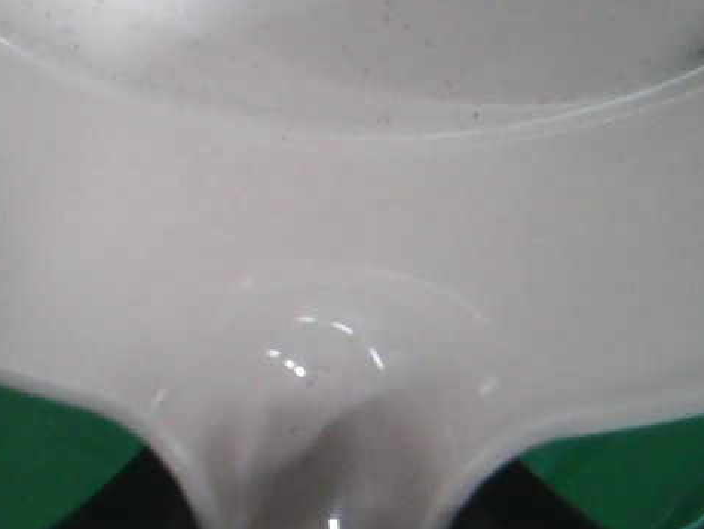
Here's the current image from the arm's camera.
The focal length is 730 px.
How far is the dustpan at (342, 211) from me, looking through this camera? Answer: 11.6 cm
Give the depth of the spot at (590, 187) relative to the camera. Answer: 11.7 cm
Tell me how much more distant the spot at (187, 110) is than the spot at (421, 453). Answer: 2.6 cm
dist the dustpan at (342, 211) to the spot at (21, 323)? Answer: 5.0 cm
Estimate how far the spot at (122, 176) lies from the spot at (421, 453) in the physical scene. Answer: 6.1 cm
